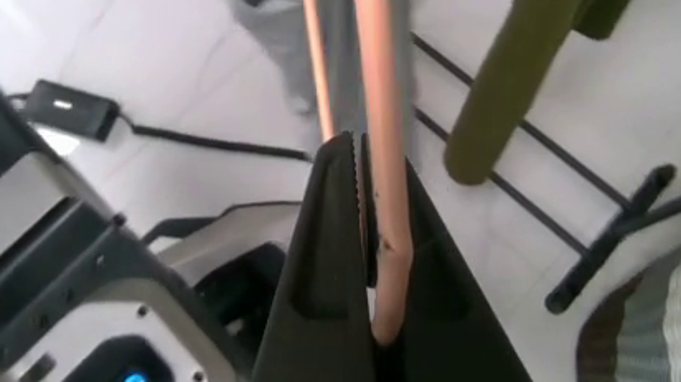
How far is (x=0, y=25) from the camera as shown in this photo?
132.0 centimetres

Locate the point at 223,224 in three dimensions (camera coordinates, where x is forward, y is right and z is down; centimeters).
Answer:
(90.7, -20.1, 5.7)

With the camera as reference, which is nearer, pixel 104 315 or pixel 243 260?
pixel 104 315

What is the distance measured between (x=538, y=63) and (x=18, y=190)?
1.806 ft

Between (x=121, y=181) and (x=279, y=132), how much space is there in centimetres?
37.8

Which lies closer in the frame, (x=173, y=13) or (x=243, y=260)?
(x=243, y=260)

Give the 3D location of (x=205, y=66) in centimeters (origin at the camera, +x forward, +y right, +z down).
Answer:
(127.9, -33.2, -30.6)

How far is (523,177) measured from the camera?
118.9 centimetres

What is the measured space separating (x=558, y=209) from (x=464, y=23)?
0.503m

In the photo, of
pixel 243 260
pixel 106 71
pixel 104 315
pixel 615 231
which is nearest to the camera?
pixel 104 315

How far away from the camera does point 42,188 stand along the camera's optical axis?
1.273 ft

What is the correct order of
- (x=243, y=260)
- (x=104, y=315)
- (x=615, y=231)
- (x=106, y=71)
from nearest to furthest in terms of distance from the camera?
(x=104, y=315), (x=243, y=260), (x=615, y=231), (x=106, y=71)

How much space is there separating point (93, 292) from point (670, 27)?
1.407m

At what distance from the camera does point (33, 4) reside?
1.338 m

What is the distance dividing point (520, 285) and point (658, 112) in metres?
0.520

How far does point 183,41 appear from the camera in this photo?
129.8cm

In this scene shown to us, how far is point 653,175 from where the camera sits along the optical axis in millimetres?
1162

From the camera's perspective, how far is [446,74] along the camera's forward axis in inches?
49.97

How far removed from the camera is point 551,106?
4.071ft

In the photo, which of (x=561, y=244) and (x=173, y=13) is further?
(x=173, y=13)

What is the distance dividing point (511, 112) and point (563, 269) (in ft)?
1.782

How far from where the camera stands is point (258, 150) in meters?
1.211

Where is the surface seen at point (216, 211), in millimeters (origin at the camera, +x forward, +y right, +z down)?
(1168, -274, 45)
